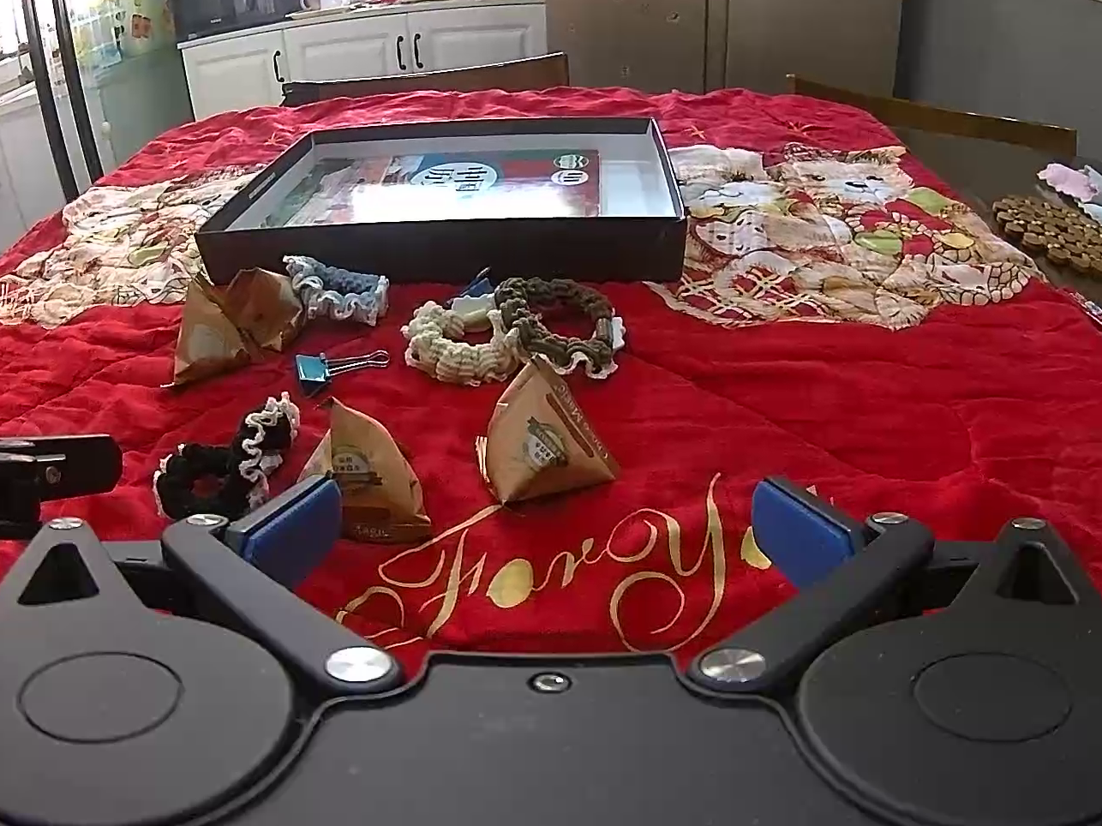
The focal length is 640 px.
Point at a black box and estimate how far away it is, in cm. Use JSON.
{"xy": [326, 173], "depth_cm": 53.7}
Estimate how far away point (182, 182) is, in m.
0.583
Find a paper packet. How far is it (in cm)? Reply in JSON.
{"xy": [541, 448], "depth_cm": 23.1}
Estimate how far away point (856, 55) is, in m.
1.373
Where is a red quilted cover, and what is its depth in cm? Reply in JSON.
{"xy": [979, 417], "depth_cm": 26.3}
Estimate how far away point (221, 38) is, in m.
1.831
